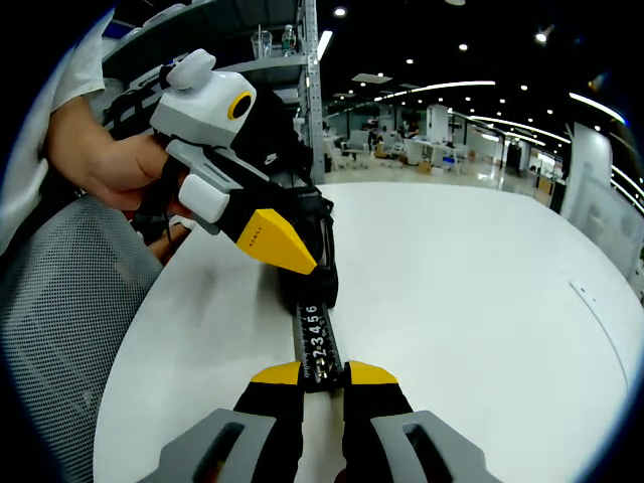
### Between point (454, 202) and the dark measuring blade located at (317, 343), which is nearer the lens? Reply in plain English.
It's the dark measuring blade located at (317, 343).

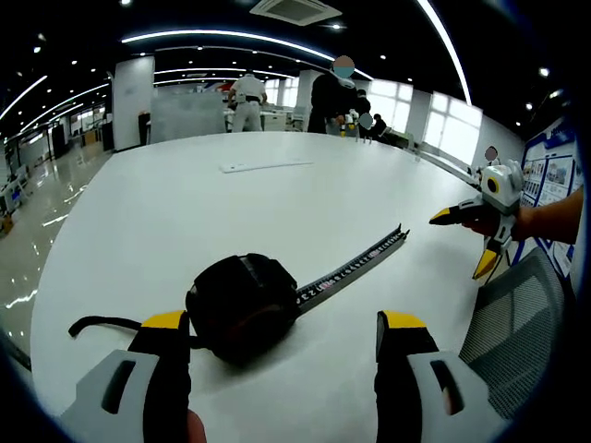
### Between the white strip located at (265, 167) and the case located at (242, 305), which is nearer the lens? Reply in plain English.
It's the case.

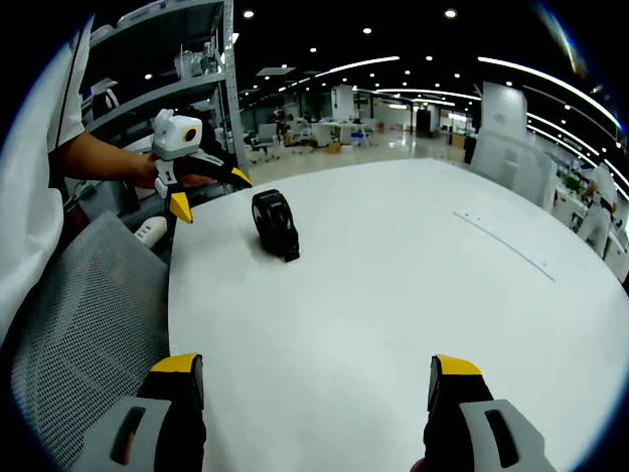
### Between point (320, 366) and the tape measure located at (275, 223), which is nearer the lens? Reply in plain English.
It's point (320, 366).

